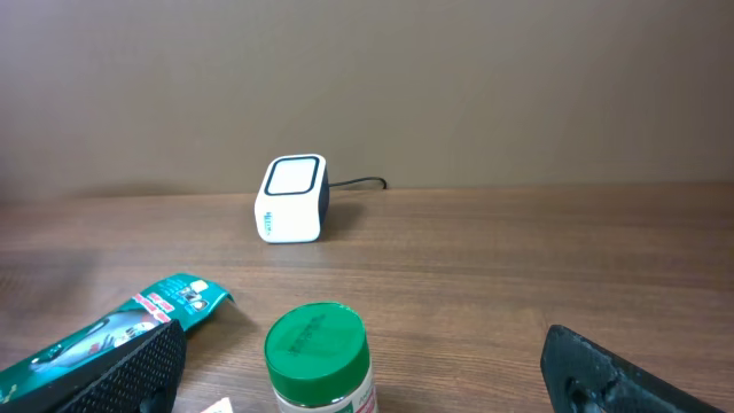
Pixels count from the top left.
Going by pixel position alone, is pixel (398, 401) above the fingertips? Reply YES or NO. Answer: NO.
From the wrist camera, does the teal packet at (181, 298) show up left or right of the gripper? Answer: Left.
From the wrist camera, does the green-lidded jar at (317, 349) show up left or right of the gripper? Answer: Left.
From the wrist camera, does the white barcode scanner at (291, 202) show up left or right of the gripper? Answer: Left.
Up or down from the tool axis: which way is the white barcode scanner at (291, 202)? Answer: It's down in the gripper's frame.
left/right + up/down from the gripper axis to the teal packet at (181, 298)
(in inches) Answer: The gripper should go 7.2 inches to the left and 6.6 inches down.
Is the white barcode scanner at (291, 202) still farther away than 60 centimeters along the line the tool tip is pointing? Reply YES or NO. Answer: NO
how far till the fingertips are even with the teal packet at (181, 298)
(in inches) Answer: About 8.8 inches along the axis.
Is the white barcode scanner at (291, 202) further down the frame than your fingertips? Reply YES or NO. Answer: NO.
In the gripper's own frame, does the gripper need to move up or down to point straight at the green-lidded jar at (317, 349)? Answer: It's down in the gripper's frame.
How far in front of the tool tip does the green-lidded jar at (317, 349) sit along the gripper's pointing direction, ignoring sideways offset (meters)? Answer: The green-lidded jar at (317, 349) is 0.097 meters ahead.
